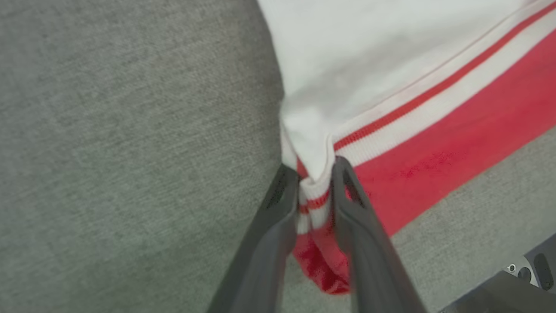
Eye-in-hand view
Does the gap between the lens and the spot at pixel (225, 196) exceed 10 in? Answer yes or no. no
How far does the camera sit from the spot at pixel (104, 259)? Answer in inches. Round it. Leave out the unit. 4
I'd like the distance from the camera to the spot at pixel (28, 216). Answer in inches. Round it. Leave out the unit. 4
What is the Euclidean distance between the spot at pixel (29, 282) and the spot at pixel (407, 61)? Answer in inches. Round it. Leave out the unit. 6
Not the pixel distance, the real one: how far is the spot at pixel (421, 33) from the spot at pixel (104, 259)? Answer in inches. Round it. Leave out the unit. 5
